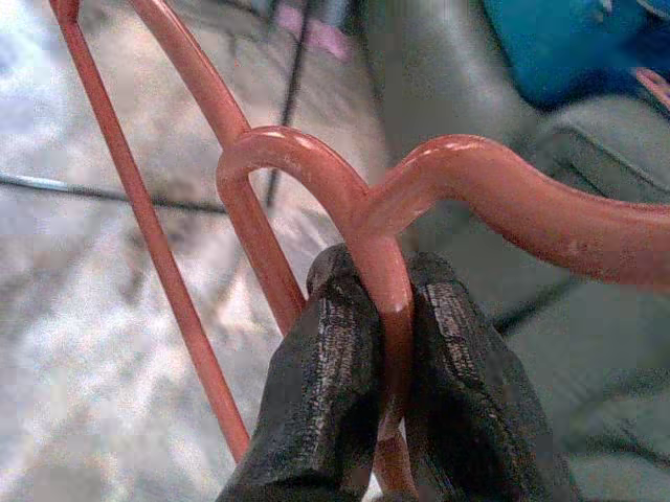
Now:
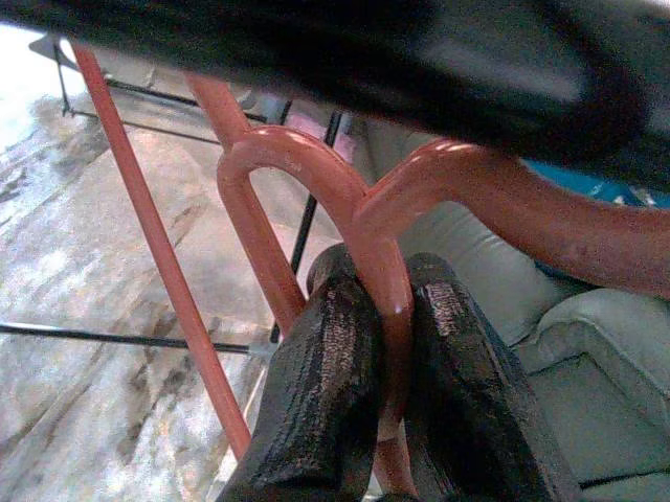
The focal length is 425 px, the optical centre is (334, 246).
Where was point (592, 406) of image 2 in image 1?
hidden
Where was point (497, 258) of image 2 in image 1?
[483, 96]
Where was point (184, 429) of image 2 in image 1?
[186, 281]
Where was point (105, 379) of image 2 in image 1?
[105, 234]
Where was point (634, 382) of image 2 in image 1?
[611, 172]
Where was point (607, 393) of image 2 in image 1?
hidden
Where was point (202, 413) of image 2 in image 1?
[203, 269]
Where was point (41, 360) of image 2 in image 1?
[44, 216]
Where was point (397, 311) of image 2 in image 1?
moved
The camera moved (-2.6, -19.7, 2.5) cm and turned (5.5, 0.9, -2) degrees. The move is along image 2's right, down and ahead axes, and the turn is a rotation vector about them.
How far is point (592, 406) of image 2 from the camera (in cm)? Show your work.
In image 1: hidden, so can't triangulate
Depth ~ 58.8 cm
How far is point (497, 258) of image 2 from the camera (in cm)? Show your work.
In image 1: (483, 96)
Lens distortion: small
Corrected for the turn = (483, 96) rotated by (-5.5, -0.9, 2) degrees = (476, 146)
Parallax in y = 146 - 258 = -112 px
Pixels from centre = 146 - 246 = -100 px
Depth = (focal length * move down - pixels from centre * move ahead) / parallax = (425 * (-19.7) - (-100) * 2.5) / (-112) = (-8372.5 - (-250)) / (-112) = -8122.5 / (-112) = 72.5 cm
